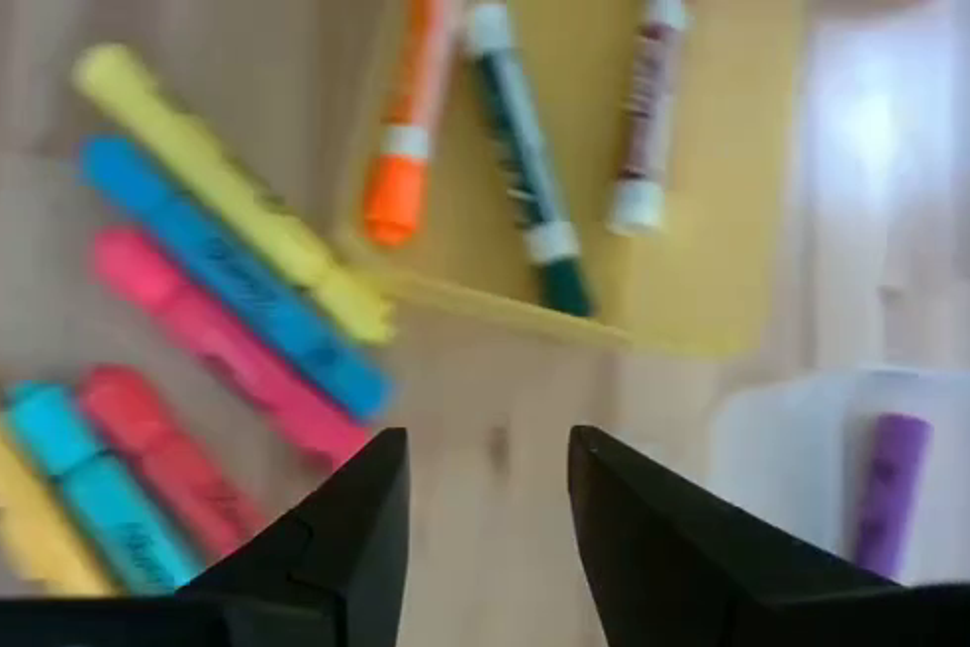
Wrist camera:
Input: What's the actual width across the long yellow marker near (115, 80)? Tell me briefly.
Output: Around 1.6 cm across.
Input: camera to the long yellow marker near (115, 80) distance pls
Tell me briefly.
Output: Close to 19.3 cm.
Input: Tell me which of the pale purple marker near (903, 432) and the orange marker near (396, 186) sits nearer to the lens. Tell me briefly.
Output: Going with the orange marker.
